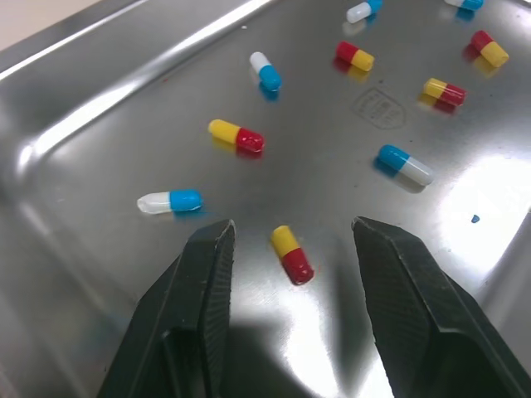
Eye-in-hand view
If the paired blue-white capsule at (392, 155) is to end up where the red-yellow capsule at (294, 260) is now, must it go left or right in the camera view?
left

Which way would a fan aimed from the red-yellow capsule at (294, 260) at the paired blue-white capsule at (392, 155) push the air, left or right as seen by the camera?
right

